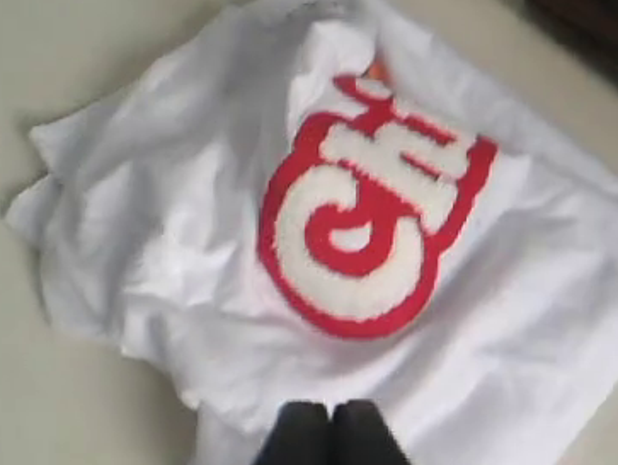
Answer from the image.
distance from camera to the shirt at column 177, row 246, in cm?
roughly 36.8 cm
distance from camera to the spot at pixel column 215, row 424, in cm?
roughly 34.2 cm
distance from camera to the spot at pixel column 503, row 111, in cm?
roughly 45.5 cm
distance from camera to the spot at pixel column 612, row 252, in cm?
roughly 40.6 cm
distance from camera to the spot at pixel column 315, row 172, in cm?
roughly 36.5 cm
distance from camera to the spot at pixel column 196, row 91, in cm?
roughly 44.6 cm
